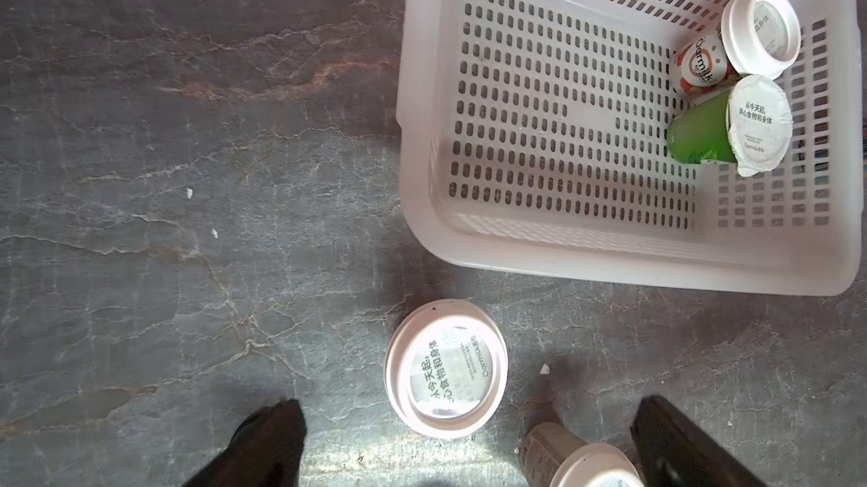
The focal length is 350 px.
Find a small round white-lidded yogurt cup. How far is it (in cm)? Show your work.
Location: (448, 352)
Opposite edges: (385, 363), (506, 374)
Apparent size = sqrt((506 - 385)^2 + (374 - 363)^2) = 121 px
Real size: about 6.9 cm
Distance from the camera = focal length * real size / apparent size = 350 * 6.9 / 121 = 20.0 cm
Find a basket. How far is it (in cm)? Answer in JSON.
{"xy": [554, 4], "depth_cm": 31.4}
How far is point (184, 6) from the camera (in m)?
0.23
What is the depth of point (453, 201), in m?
0.27
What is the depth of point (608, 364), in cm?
31.4
